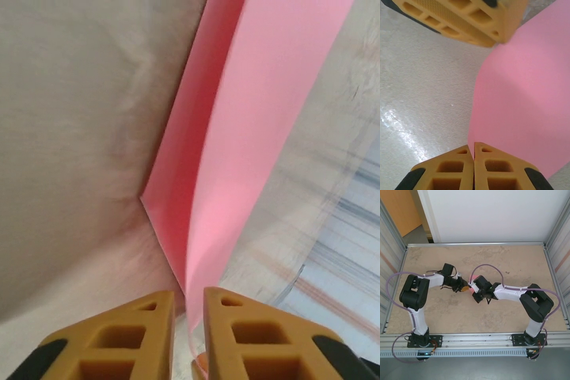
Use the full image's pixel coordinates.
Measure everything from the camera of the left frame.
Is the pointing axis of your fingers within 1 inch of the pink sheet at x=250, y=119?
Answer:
No.
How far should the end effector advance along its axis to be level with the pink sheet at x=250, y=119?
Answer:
53 millimeters.
